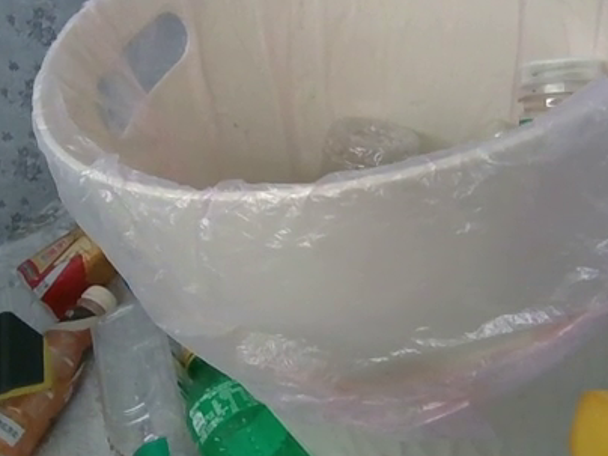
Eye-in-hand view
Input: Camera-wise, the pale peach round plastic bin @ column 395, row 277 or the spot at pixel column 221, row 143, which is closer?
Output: The pale peach round plastic bin @ column 395, row 277
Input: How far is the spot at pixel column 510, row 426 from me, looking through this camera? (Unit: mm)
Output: Roughly 229 mm
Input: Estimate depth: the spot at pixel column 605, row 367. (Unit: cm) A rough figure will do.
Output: Roughly 23 cm
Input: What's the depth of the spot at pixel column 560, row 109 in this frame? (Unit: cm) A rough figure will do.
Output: Roughly 12 cm
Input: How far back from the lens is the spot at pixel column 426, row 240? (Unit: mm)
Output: Roughly 134 mm
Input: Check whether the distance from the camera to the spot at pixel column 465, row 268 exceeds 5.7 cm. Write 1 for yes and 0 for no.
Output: 1
